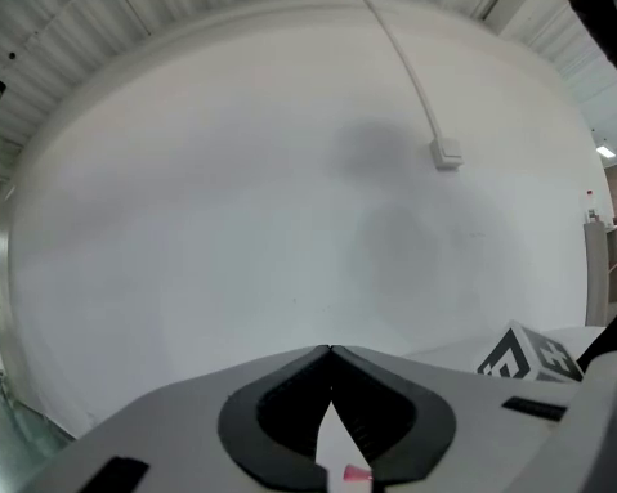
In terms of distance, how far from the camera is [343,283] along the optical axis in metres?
0.500

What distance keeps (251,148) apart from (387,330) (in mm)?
653

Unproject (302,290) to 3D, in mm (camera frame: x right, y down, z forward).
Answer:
(-18, 116, 508)

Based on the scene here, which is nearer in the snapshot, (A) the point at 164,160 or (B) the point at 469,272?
(B) the point at 469,272

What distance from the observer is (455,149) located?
17.80 inches

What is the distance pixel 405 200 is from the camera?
49.9cm

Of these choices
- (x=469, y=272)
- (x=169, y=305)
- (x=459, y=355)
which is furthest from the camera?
(x=169, y=305)

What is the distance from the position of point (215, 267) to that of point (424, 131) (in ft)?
2.489

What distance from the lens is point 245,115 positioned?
551mm

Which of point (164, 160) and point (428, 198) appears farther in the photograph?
point (164, 160)

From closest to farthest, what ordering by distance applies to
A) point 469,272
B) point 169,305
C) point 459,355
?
1. point 459,355
2. point 469,272
3. point 169,305

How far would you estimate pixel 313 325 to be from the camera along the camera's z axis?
0.501 m

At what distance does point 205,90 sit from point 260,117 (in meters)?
0.290

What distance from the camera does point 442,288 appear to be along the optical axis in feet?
1.569

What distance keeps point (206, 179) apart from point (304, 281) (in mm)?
418

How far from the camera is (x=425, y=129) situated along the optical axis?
1.663ft

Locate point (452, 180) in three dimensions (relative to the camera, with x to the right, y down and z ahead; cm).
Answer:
(44.4, -21.1, 49.3)

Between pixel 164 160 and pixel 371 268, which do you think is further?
pixel 164 160

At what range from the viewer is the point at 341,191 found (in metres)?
0.513

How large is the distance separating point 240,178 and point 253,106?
259 mm

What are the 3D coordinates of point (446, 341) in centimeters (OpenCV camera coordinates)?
(41.4, 29.4, 46.8)

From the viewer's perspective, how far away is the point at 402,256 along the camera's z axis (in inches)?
19.36

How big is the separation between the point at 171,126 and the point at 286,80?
0.432m
